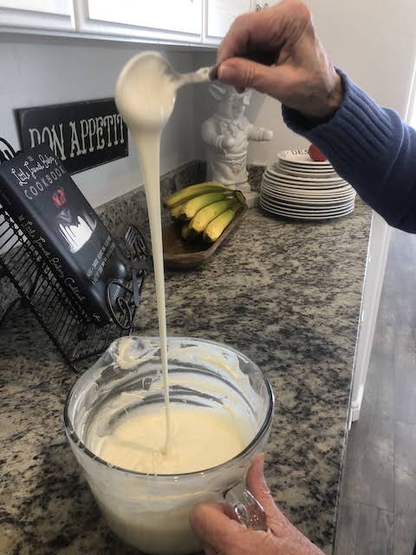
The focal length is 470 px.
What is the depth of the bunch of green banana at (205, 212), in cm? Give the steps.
Endpoints: (165, 203), (245, 203)
Physical size: about 20.5 cm
Size in pixels = 245 - 165 = 80 px
Depth = focal length * physical size / size in pixels = 470 * 20.5 / 80 = 120.4 cm
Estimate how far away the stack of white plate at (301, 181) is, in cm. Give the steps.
Endpoints: (259, 192), (355, 192)
Physical size: about 28.0 cm
Size in pixels = 355 - 259 = 96 px
Depth = focal length * physical size / size in pixels = 470 * 28.0 / 96 = 137.1 cm
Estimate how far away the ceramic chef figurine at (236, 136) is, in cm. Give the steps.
Endpoints: (248, 92), (249, 205)
Physical size: about 34.2 cm
Size in pixels = sqrt((249 - 248)^2 + (205 - 92)^2) = 113 px
Depth = focal length * physical size / size in pixels = 470 * 34.2 / 113 = 142.2 cm
